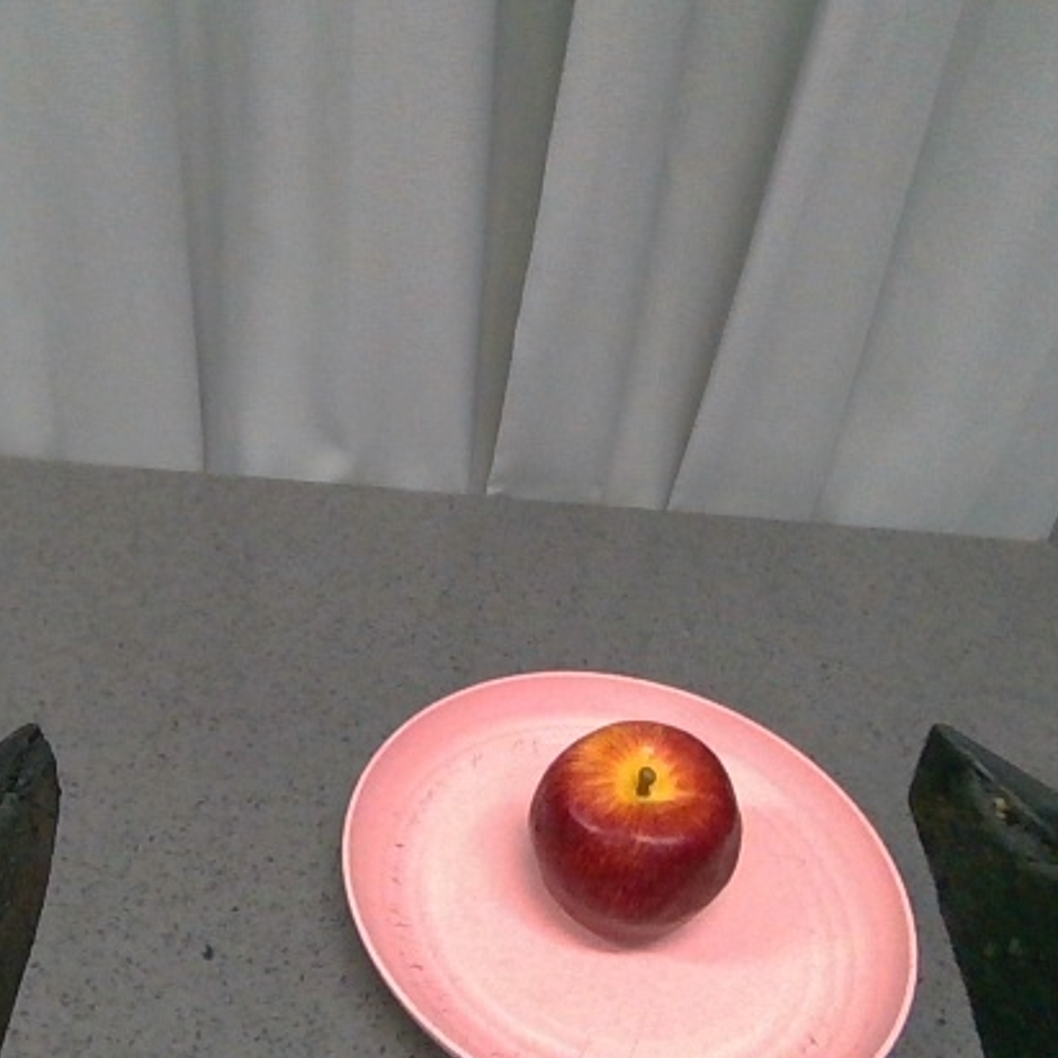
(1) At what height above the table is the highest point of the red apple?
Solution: About 8.0 centimetres
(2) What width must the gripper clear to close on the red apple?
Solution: About 7.9 centimetres
